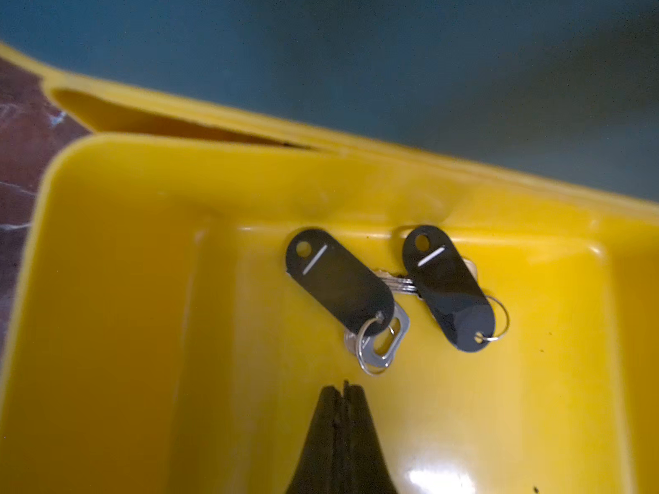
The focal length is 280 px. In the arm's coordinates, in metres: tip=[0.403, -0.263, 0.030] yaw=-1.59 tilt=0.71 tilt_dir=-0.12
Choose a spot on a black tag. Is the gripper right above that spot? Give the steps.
Black tag: pixel (354, 294)
Where the gripper would land: (339, 390)
Offset right in the picture ≈ 0.005 m
Offset up in the picture ≈ 0.033 m
Picture right, in the arm's axes = (cos(yaw), sin(yaw)) = (cos(-1.59), sin(-1.59)) = (-0.019, -1.000)
Picture up, in the arm's axes = (-sin(yaw), cos(yaw)) = (1.000, -0.019)
Move = offset right * picture right + offset up * picture up = 0.005 * (-0.019, -1.000) + 0.033 * (1.000, -0.019) = (0.033, -0.006) m
Goal = tip + move = (0.403, -0.263) + (0.033, -0.006) = (0.436, -0.269) m
Length of the move = sqrt(0.033^2 + (-0.006)^2) = 0.034 m
Lined up (within 0.02 m)? 0.034 >= 0.02, so no
